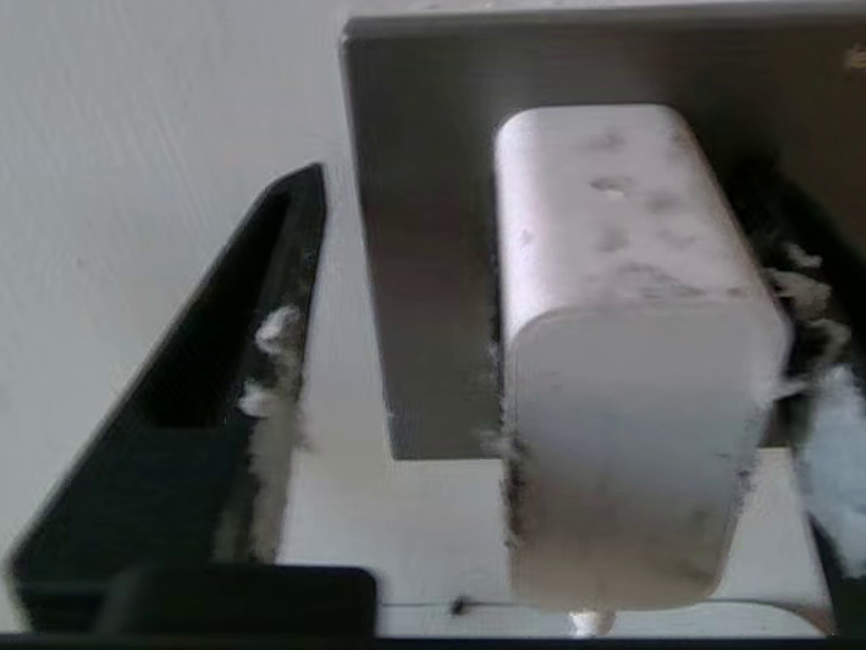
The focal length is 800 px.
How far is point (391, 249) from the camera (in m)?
0.13
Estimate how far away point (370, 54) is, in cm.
11.0
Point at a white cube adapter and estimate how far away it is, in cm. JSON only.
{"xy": [647, 335], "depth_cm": 7.9}
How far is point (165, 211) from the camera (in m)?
0.14
